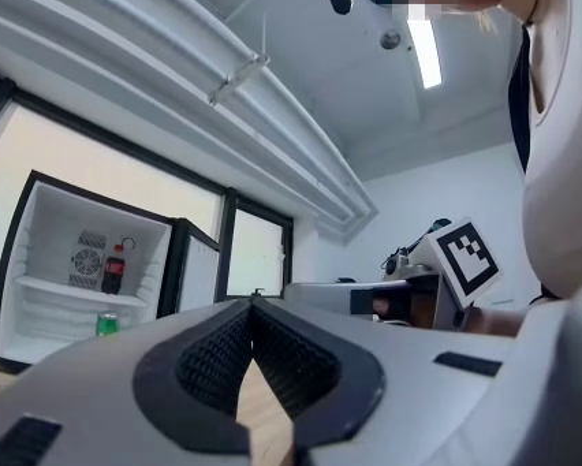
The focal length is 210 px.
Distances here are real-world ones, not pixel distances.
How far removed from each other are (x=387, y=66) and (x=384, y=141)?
1160mm

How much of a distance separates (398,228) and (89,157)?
10.097 ft

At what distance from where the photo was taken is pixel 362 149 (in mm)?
3018

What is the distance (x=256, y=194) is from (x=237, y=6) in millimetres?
1733

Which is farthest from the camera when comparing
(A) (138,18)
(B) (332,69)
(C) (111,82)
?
(B) (332,69)

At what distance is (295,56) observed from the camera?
1691mm

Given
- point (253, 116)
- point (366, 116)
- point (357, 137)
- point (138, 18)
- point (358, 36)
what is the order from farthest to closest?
point (357, 137), point (366, 116), point (358, 36), point (253, 116), point (138, 18)

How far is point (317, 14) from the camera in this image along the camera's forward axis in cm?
126.6

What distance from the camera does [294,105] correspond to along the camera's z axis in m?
1.02

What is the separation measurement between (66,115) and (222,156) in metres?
0.99

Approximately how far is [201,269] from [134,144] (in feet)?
3.14

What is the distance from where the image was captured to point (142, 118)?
0.75 metres

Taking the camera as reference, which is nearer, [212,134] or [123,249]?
[123,249]

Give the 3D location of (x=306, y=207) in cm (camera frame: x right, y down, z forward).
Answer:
(16.3, -25.9, 210.7)

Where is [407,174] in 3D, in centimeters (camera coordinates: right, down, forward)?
(159.1, -72.2, 261.6)

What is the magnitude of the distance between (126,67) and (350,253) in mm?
2949

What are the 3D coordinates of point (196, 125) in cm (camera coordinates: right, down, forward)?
(-56.6, -65.5, 104.7)

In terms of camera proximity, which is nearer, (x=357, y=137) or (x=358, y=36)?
(x=358, y=36)

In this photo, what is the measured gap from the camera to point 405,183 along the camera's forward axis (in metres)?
2.62

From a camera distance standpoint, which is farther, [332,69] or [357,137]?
[357,137]

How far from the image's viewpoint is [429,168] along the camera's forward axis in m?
2.47

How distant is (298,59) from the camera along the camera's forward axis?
1.73 meters

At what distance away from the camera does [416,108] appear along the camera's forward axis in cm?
240.8
